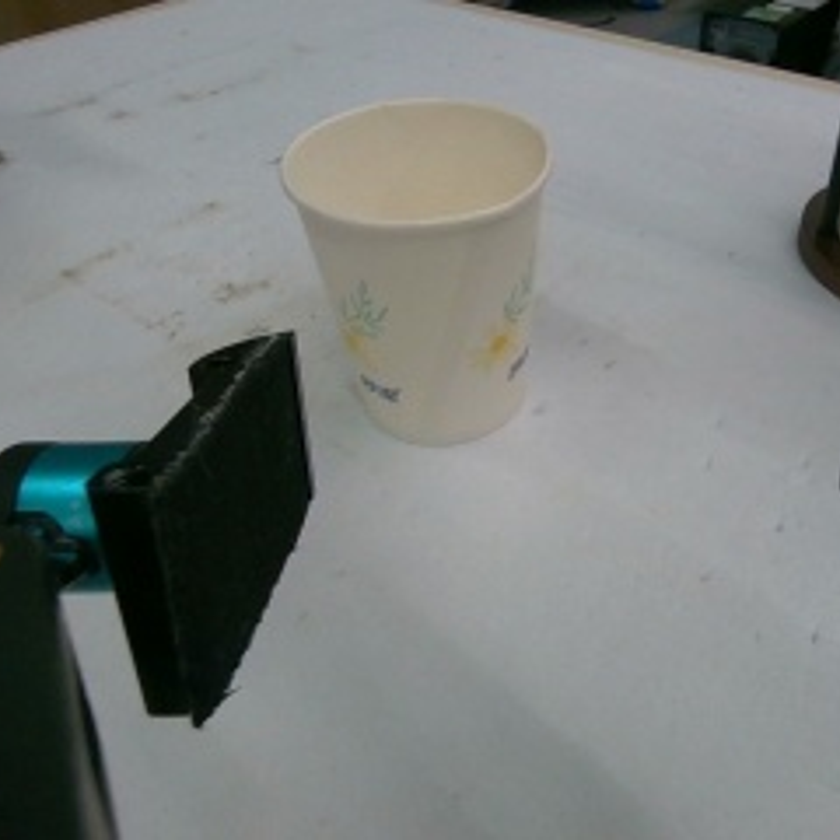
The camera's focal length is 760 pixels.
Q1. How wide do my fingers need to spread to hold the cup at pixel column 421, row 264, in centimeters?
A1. Close to 5.7cm.

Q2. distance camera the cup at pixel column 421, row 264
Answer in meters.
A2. Close to 0.178m.

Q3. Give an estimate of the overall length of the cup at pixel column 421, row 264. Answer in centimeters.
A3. Probably 9.6cm.

